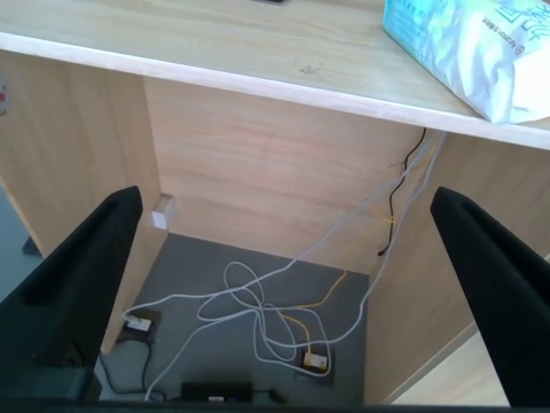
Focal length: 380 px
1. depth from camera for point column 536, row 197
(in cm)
Somewhere near 49.3 centimeters.
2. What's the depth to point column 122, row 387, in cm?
Maybe 98.3 centimeters.
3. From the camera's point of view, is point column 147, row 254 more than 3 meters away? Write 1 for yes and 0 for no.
0
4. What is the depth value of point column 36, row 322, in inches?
2.9 inches, roughly.
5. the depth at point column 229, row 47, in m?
Approximately 0.366 meters.
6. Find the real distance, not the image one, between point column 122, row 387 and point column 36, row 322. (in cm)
Estimated: 107.7 centimeters.
